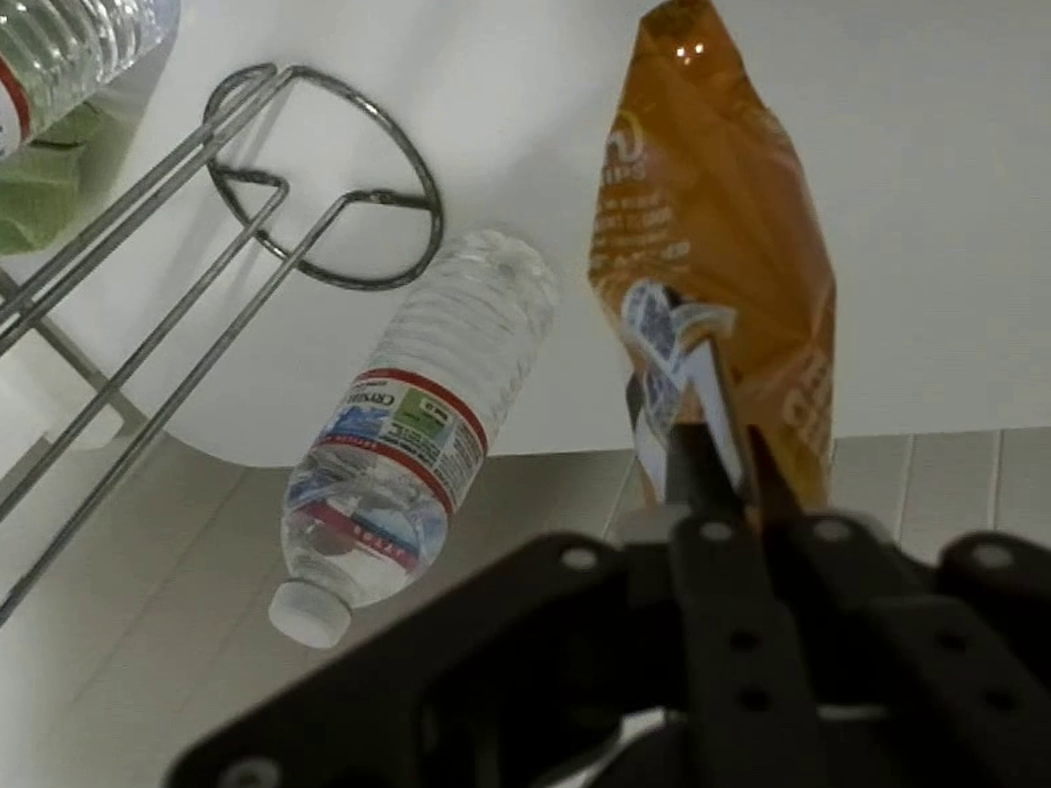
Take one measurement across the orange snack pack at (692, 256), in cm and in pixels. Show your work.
Real size ≈ 4.1 cm
Endpoints: (592, 284), (816, 224)
Size in the image = √((816 - 592)² + (284 - 224)²) = 232 px
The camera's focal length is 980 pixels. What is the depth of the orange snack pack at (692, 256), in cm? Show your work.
Depth = focal length × real size / size in the image = 980 × 4.1 / 232 = 17.3 cm
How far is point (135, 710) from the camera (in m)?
0.71
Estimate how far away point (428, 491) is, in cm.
37.2
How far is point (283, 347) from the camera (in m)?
0.59
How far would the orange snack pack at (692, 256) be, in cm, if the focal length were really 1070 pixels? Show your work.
Depth = focal length × real size / size in the image = 1070 × 4.1 / 232 = 18.9 cm
